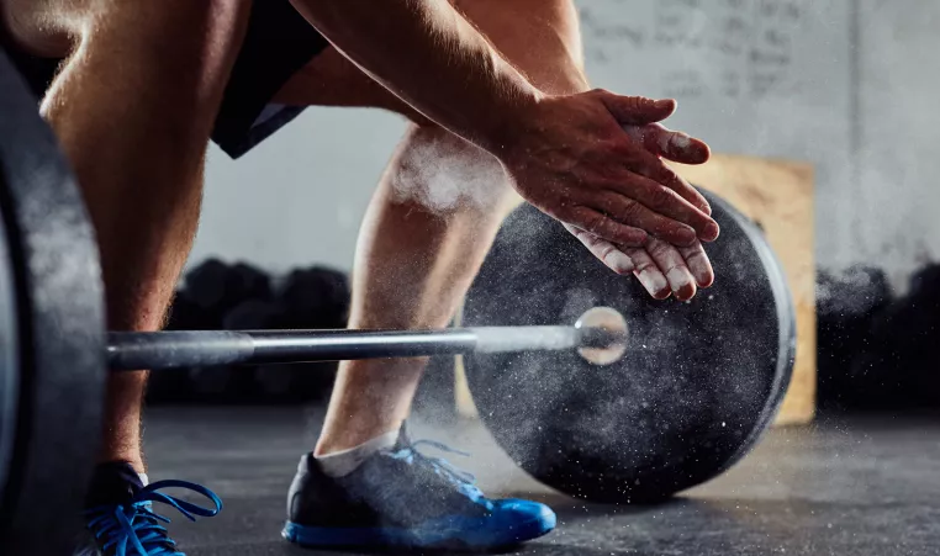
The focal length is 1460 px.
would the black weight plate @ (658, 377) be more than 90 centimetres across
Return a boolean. False
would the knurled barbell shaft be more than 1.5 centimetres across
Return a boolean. True
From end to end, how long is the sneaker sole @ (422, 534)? ~33 centimetres
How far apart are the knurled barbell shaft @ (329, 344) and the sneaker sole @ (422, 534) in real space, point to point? ~35 centimetres
